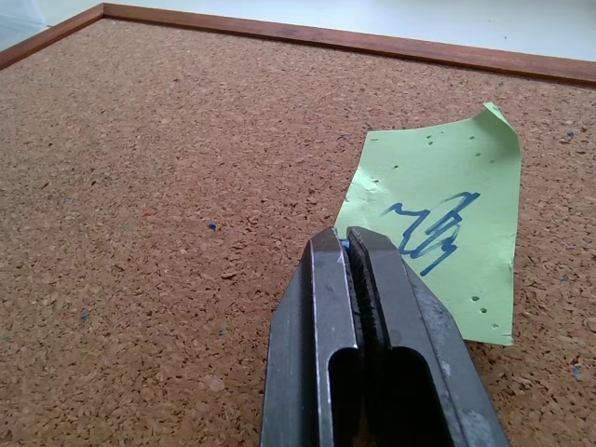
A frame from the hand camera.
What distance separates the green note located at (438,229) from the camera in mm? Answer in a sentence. The distance between the lens and the green note located at (438,229) is 109 millimetres.
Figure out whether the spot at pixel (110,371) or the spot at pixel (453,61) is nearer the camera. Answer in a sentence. Between the spot at pixel (453,61) and the spot at pixel (110,371), the one more in the foreground is the spot at pixel (110,371).
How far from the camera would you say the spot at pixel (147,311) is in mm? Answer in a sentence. The distance from the camera to the spot at pixel (147,311) is 103 millimetres.
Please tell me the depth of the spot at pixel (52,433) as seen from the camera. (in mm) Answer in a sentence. Measured from the camera, the spot at pixel (52,433) is 84 millimetres away.
